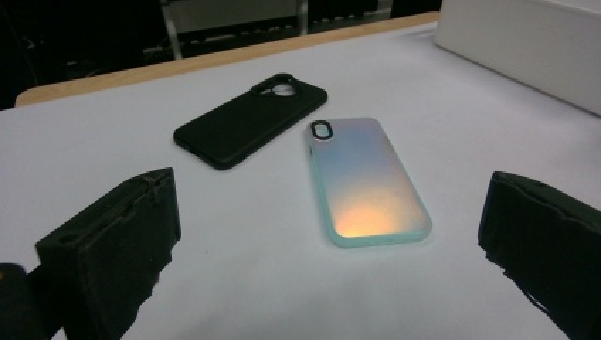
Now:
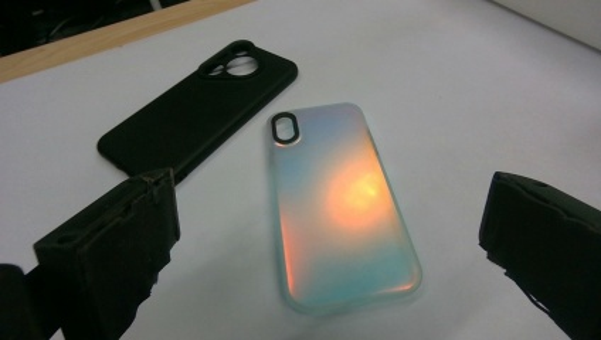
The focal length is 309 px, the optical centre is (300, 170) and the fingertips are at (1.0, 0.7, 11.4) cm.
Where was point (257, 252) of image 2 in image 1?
[304, 208]
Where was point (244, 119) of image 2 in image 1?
[288, 124]
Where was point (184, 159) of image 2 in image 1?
[243, 146]
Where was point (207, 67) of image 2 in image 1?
[258, 89]
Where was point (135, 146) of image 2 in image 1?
[204, 136]
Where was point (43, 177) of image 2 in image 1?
[128, 153]
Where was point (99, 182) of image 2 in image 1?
[175, 158]
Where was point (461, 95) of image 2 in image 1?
[456, 120]
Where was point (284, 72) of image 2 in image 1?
[318, 96]
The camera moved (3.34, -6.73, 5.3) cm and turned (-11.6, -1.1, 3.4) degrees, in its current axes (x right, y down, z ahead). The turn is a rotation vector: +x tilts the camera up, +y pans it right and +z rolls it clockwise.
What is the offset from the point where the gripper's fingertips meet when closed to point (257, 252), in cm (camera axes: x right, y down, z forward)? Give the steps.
In image 1: (304, 208)
Lens distortion: small
With the camera's turn undone = (304, 208) rotated by (11.6, 1.1, -3.4) degrees = (310, 145)
Parallax in y = 145 − 252 = -107 px
Pixels from centre = 145 − 170 = -25 px
Depth = (focal length × move down − pixels from centre × move ahead) / parallax = (309 × (-6.73) − (-25) × 5.3) / (-107) = (-2079.57 − (-132.5)) / (-107) = -1947.07 / (-107) = 18.2 cm
Right of the camera = (x − centre x) × depth / focal length = (257 − 300) × 18.2 / 309 = -2.5 cm
Down from the camera = (y − centre y) × depth / focal length = (252 − 170) × 18.2 / 309 = 4.8 cm
Offset = (right, down, depth) − fingertips = (-2.5, 4.8, 18.2) − (1.0, 0.7, 11.4) = (-3.5, 4.1, 6.8) cm
Between the fingers? no
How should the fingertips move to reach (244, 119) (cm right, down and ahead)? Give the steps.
In image 1: (288, 124)
Lens distortion: small
With the camera's turn undone = (288, 124) rotated by (11.6, 1.1, -3.4) degrees = (289, 58)
Parallax in y = 58 − 119 = -61 px
Pixels from centre = 58 − 170 = -112 px
Depth = (focal length × move down − pixels from centre × move ahead) / parallax = (309 × (-6.73) − (-112) × 5.3) / (-61) = (-2079.57 − (-593.6)) / (-61) = -1485.97 / (-61) = 24.4 cm
Right of the camera = (x − centre x) × depth / focal length = (244 − 300) × 24.4 / 309 = -4.4 cm
Down from the camera = (y − centre y) × depth / focal length = (119 − 170) × 24.4 / 309 = -4.0 cm
Offset = (right, down, depth) − fingertips = (-4.4, -4.0, 24.4) − (1.0, 0.7, 11.4) = (-5.4, -4.7, 13.0) cm
Between the fingers? no
